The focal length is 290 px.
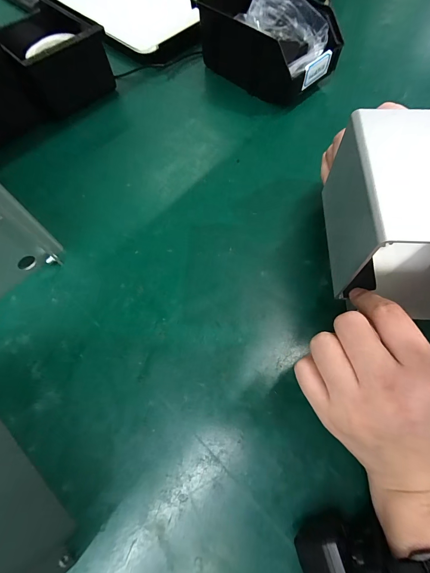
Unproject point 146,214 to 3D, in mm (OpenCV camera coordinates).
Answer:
(-73, -80, 321)

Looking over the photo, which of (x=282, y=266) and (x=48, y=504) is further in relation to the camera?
(x=282, y=266)

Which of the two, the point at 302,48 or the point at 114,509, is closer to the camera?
the point at 114,509

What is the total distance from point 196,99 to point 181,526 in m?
0.452

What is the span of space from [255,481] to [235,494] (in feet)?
0.056

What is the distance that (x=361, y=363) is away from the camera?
0.161 metres

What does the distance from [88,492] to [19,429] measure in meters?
0.074

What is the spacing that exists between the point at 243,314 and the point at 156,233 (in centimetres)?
12.5

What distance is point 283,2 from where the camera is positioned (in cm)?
34.4

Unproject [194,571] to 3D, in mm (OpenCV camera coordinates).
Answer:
(-12, 186, 204)

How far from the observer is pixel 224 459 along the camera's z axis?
8.97 inches

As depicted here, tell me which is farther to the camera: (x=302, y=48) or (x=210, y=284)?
(x=302, y=48)

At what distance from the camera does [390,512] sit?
0.177m

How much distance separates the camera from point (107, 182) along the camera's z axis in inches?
13.44

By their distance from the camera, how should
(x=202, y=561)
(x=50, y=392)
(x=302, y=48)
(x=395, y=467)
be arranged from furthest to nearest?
(x=302, y=48)
(x=50, y=392)
(x=202, y=561)
(x=395, y=467)

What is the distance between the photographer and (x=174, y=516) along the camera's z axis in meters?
0.216

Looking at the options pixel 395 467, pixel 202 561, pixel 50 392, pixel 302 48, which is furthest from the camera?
pixel 302 48

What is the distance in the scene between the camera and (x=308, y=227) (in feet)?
0.977

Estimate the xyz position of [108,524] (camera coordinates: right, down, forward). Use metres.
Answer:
(-0.074, 0.165, 0.220)

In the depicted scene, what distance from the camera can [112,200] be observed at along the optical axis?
33.1 cm

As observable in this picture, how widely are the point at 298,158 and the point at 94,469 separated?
0.362 metres

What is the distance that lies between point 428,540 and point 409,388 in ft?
0.278

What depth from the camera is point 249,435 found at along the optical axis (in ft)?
0.763
